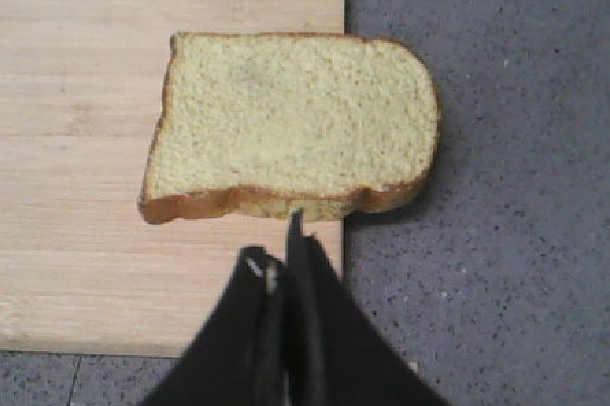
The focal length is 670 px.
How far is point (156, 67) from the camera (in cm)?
39.0
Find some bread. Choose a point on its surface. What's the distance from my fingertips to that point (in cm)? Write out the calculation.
Where the fingertips would meet: at (287, 295), depth ≈ 11.7 cm
Bread: at (281, 122), depth ≈ 33.6 cm
Ahead = object depth − fingertip depth = 33.6 − 11.7 = 21.9 cm
Right of the fingertips ≈ 0.3 cm
Down from the fingertips ≈ -2.6 cm
Distance = √(ahead² + right² + down²) = √(21.9² + 0.3² + (-2.6)²) = 22.1 cm
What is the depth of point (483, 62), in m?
0.396
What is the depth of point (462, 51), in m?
0.403
